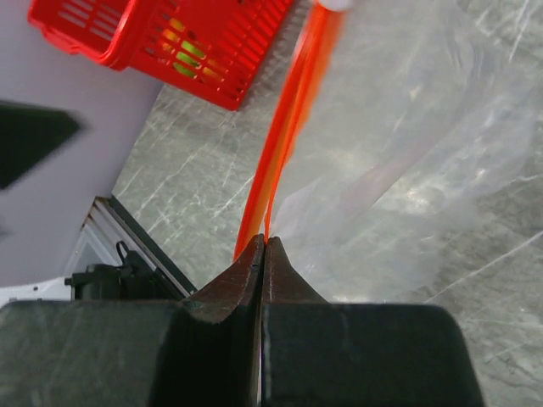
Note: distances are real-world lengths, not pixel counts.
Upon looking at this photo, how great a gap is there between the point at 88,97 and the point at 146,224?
0.896 feet

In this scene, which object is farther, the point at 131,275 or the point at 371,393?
the point at 131,275

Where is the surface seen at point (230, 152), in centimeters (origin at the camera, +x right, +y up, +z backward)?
(-8.1, 8.4, -57.0)

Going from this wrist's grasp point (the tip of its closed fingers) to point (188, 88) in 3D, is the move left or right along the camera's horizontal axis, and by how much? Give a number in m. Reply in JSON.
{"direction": "left", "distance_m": 0.121}

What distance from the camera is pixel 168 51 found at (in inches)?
16.84

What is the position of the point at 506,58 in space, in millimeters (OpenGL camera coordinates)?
(255, 160, -369)

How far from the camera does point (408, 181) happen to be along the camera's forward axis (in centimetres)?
40.2

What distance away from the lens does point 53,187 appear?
0.686m

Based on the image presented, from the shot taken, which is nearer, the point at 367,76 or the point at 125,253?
the point at 367,76

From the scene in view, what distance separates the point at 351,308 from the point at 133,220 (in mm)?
718

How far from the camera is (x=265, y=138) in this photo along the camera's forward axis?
0.533 m

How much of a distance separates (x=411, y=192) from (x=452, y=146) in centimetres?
6.9

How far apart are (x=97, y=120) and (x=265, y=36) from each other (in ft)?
1.297

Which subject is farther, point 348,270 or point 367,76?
point 367,76

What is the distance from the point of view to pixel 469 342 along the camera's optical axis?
341mm

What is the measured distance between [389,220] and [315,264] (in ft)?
0.377

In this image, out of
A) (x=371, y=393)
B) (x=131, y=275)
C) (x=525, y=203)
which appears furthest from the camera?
(x=131, y=275)

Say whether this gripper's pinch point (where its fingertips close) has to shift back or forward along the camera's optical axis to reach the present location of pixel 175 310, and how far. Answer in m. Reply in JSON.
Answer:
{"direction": "back", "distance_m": 0.114}

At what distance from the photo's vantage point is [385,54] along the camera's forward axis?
44.8cm

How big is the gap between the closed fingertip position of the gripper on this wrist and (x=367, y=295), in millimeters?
296

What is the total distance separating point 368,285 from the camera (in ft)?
1.333

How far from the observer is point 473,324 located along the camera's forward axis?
0.342 m

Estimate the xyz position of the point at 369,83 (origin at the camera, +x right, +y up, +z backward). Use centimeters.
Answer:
(12.5, 16.1, -45.3)

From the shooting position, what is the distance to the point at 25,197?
0.657 meters

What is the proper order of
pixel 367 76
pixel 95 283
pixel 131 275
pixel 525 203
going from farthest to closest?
pixel 131 275
pixel 95 283
pixel 367 76
pixel 525 203

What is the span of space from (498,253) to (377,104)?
0.748 feet

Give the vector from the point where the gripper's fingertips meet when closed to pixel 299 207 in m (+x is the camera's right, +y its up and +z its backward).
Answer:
(0.037, 0.011, -0.328)
